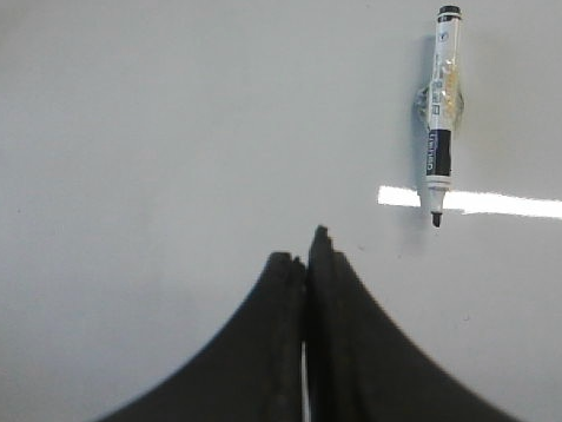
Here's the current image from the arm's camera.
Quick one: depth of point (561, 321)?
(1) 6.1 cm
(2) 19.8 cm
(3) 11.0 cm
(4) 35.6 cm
(4) 35.6 cm
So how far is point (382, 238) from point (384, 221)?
1.1 cm.
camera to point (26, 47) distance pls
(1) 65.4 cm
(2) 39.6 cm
(2) 39.6 cm
